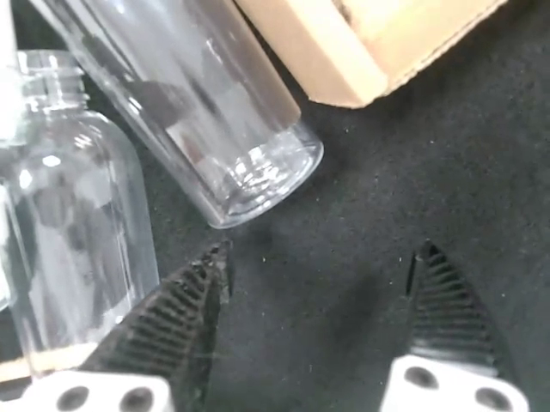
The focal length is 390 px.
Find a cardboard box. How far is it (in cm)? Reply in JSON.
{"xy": [350, 51], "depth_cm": 7.7}
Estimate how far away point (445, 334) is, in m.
0.087
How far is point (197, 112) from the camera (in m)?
0.096
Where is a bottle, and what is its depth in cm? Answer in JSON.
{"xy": [182, 66], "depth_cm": 9.3}
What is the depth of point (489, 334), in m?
0.085
